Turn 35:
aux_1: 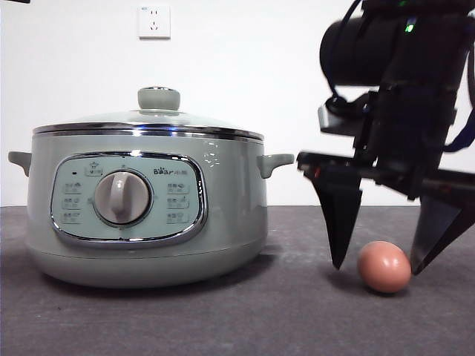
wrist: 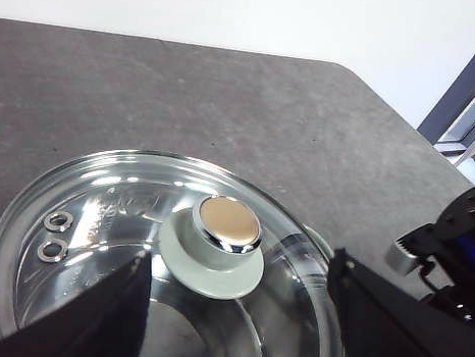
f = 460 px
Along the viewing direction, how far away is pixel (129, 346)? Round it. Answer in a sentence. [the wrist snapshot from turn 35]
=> It's about 11 cm away.
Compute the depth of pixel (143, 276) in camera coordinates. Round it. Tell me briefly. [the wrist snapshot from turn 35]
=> 12 cm.
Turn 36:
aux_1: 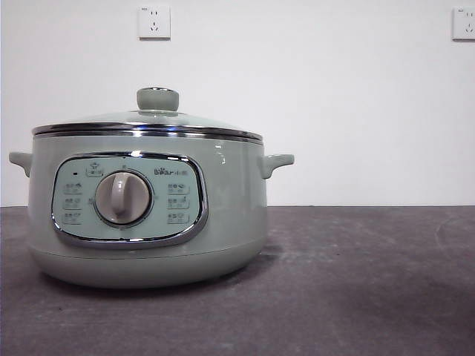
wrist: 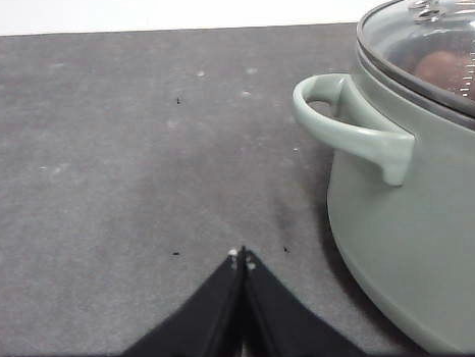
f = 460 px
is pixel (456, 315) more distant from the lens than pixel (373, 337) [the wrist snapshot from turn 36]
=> No.
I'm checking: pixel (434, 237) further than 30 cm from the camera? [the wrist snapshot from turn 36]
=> No.
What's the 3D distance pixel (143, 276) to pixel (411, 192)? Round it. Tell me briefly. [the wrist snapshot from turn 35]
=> Roughly 77 cm.
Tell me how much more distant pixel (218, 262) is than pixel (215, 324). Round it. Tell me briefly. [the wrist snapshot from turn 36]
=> 21 cm.
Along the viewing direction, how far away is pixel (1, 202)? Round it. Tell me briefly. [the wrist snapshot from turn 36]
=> About 36 cm from the camera.
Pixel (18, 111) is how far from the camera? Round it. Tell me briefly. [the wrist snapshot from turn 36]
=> Close to 49 cm.
